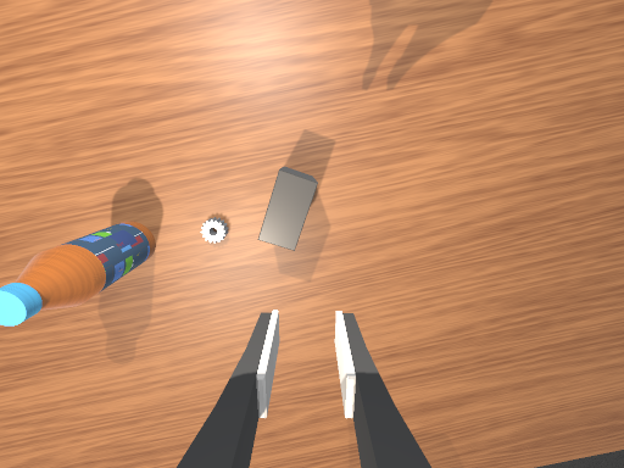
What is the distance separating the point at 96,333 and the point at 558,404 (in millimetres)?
778

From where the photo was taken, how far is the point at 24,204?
0.33 metres

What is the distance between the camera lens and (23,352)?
15.27 inches

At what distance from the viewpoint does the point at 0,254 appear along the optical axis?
34.6 centimetres

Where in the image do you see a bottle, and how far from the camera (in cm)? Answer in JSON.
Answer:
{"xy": [76, 271], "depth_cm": 23.4}

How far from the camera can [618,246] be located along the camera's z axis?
391mm

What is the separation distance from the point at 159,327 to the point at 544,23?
628 mm

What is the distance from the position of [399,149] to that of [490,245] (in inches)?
7.74

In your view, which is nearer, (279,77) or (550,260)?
(279,77)

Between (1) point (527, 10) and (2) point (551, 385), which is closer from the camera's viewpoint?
(1) point (527, 10)

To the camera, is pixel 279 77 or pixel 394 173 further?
pixel 394 173

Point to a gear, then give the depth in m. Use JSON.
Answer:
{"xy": [213, 234], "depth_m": 0.342}

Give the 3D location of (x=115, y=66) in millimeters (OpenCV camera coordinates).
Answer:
(-219, -187, 294)

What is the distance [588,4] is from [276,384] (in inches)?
25.28

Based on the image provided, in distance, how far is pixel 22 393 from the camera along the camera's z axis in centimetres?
40.7

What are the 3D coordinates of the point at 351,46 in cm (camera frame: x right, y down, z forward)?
(4.5, -21.3, 30.1)

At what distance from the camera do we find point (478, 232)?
37.3 centimetres

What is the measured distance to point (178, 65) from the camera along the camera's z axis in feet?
0.97

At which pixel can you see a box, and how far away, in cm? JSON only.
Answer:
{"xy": [288, 207], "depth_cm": 25.4}

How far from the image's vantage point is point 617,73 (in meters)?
0.32
